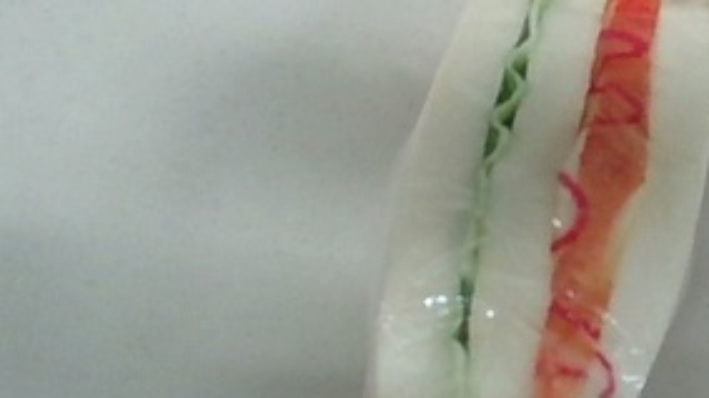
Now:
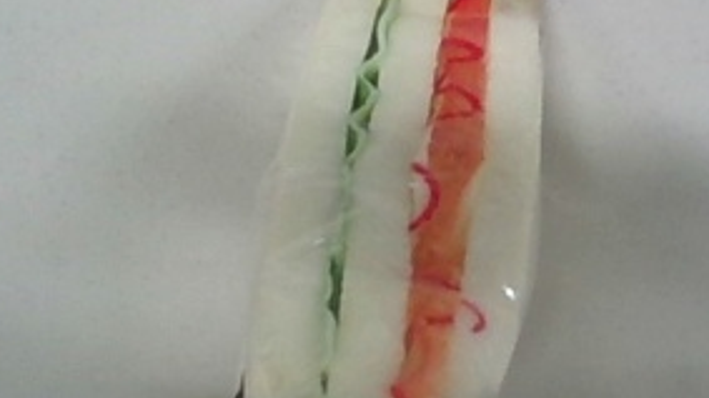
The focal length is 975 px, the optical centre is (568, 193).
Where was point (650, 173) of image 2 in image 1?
out of view
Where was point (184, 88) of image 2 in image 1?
[348, 26]
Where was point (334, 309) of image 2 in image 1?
moved
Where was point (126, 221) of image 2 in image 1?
[285, 164]
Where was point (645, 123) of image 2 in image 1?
out of view
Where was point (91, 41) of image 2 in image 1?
out of view
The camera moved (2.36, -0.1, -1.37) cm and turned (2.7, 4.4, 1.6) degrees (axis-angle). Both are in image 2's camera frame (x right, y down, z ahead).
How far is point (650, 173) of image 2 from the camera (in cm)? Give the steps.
Match in image 1: out of view, so can't triangulate
Estimated depth ≈ 24.7 cm
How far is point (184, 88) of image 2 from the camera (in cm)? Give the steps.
Match in image 1: (348, 26)
Lens distortion: small
With the camera's turn undone = (348, 26) rotated by (-2.7, -4.4, -1.6) degrees = (266, 77)
Shift in x = 266 - 184 = 82 px
Pixels from centre = 266 - 568 = -302 px
Depth = (focal length * move right - pixels from centre * move ahead) / shift = (975 * 2.36 - (-302) * (-1.37)) / 82 = (2301 - 413.74) / 82 = 1887.26 / 82 = 23.0 cm
